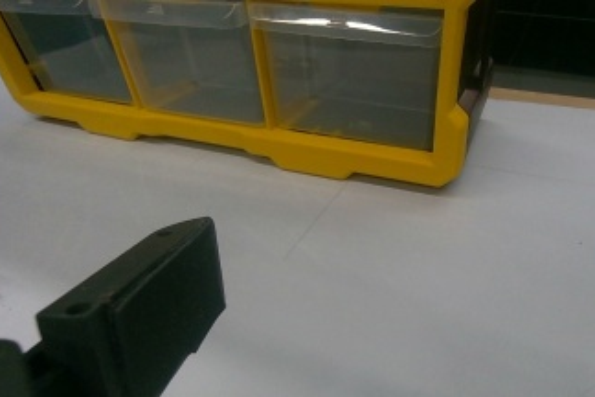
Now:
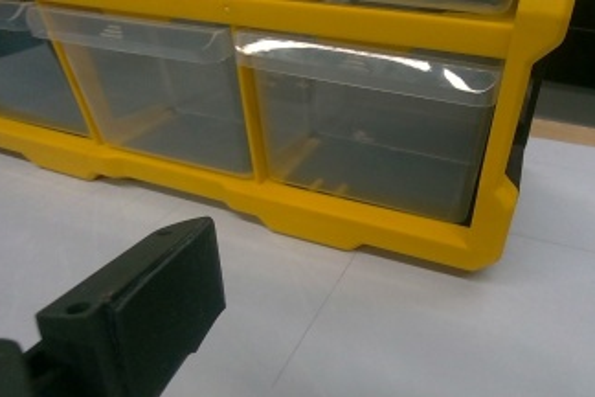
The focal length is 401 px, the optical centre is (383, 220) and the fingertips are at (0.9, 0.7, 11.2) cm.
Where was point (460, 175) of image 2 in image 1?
[425, 112]
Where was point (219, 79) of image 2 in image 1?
[236, 57]
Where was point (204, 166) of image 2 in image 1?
[226, 120]
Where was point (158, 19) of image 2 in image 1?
out of view
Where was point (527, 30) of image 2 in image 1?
out of view
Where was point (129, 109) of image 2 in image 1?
[163, 82]
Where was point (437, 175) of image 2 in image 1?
[407, 110]
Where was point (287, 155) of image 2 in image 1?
[292, 109]
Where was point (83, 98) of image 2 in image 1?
[128, 70]
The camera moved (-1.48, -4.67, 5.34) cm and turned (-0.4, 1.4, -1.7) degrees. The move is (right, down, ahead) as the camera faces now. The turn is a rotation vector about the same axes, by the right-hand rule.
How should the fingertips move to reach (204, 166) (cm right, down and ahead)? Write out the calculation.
In image 1: (226, 120)
Lens distortion: small
With the camera's turn undone = (226, 120) rotated by (0.4, -1.4, 1.7) degrees = (217, 111)
Shift in y = 111 - 166 = -55 px
Pixels from centre = 111 - 220 = -109 px
Depth = (focal length × move down - pixels from centre × move ahead) / shift = (401 × (-4.67) - (-109) × 5.34) / (-55) = (-1872.67 - (-582.06)) / (-55) = -1290.61 / (-55) = 23.5 cm
Right of the camera = (x - centre x) × depth / focal length = (204 - 383) × 23.5 / 401 = -10.5 cm
Down from the camera = (y - centre y) × depth / focal length = (166 - 220) × 23.5 / 401 = -3.2 cm
From the fingertips = (right, down, depth) - fingertips = (-10.5, -3.2, 23.5) - (0.9, 0.7, 11.2) = (-11.4, -3.9, 12.3) cm
Between the fingers? no
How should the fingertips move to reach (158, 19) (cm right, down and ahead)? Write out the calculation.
In image 1: out of view, so can't triangulate
Depth by eye ≈ 18.7 cm
Right of the camera ≈ -10.6 cm
Down from the camera ≈ -9.5 cm
From the fingertips = (right, down, depth) - fingertips = (-10.6, -9.5, 18.7) - (0.9, 0.7, 11.2) = (-11.5, -10.2, 7.5) cm
Between the fingers? no
